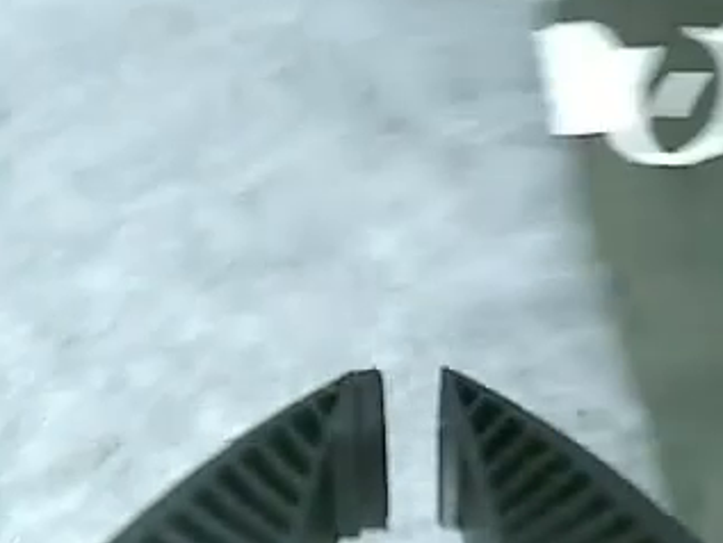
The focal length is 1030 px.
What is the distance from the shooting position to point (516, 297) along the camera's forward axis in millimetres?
223

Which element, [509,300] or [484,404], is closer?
[484,404]

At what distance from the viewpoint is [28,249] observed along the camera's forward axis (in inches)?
9.04

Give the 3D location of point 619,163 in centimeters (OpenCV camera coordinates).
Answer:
(5.4, -2.3, 21.0)

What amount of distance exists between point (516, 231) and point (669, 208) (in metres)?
0.033

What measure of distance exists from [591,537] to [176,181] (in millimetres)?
144

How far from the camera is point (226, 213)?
223 mm

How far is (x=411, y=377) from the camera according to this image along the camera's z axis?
0.231m

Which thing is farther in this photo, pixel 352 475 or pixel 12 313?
pixel 12 313

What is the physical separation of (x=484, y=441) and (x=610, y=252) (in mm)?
110

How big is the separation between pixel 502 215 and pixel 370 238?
0.029 m

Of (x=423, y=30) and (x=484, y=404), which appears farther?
(x=423, y=30)

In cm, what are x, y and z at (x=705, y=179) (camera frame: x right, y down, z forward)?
(7.1, -1.9, 20.8)

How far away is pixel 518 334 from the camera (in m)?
0.225

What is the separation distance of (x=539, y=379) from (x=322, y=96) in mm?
79

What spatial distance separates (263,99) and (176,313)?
0.171ft

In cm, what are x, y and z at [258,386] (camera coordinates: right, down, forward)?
(-2.3, 2.6, 23.5)

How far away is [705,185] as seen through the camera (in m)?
0.208

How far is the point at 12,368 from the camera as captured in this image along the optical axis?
23.9 centimetres

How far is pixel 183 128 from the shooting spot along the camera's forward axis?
0.218 metres

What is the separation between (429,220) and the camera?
0.718ft
